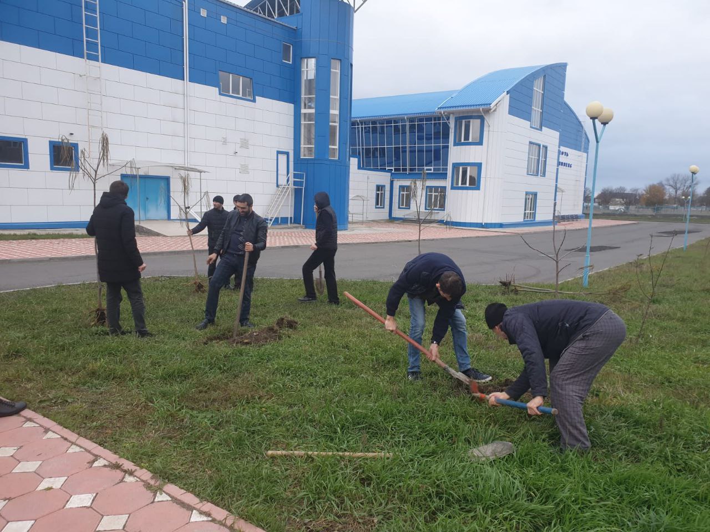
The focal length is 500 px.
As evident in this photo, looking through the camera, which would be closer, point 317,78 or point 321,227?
point 321,227

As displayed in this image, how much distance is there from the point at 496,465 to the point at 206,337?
12.1 feet

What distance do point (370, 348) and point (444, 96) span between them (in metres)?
36.1

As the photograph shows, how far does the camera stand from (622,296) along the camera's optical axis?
8516 mm

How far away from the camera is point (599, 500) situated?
2816 millimetres

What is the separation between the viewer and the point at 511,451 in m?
3.25

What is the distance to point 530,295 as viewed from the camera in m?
8.86

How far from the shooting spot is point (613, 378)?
464 centimetres

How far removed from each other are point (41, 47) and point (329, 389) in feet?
57.3

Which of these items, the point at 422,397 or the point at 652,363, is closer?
the point at 422,397

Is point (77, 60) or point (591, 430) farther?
point (77, 60)

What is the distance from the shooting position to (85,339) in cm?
545

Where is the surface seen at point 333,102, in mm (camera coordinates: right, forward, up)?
(-1072, 24375, 8021)

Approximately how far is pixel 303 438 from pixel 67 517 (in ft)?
4.74

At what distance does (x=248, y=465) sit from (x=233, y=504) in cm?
37

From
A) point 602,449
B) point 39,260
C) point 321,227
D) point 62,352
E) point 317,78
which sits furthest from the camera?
point 317,78

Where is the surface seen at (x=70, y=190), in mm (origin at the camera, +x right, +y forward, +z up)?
(-9863, 17281, 2627)

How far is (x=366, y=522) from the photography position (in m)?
2.69

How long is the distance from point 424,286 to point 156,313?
164 inches

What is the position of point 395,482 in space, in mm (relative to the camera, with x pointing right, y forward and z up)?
(239, 2959, -1290)

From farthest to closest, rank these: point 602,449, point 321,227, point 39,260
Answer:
point 39,260 > point 321,227 > point 602,449

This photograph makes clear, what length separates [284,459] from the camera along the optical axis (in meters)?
3.22

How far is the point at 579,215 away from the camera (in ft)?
167
